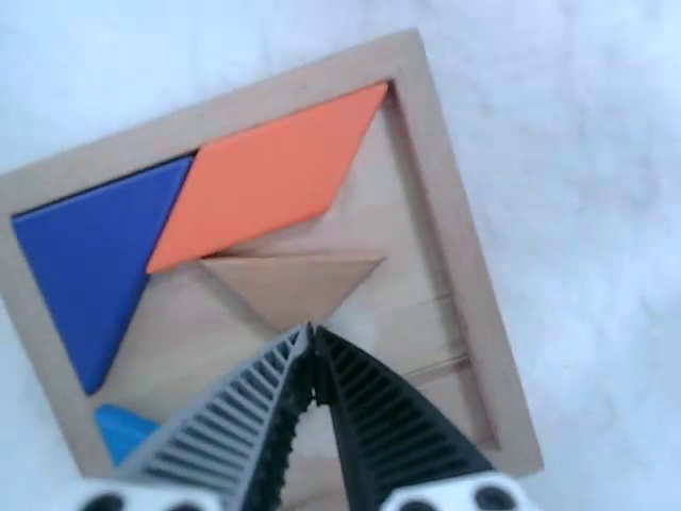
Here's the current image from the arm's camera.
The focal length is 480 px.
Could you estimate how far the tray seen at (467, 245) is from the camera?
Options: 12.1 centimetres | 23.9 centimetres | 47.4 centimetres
12.1 centimetres
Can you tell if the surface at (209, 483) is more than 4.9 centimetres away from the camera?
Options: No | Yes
Yes
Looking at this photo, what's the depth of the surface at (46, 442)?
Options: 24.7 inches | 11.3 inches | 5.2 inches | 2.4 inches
5.2 inches
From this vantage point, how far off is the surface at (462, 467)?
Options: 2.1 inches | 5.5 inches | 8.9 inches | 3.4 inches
3.4 inches
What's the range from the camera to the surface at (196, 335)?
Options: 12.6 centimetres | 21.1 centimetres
12.6 centimetres
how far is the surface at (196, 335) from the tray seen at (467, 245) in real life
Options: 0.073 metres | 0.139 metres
0.073 metres
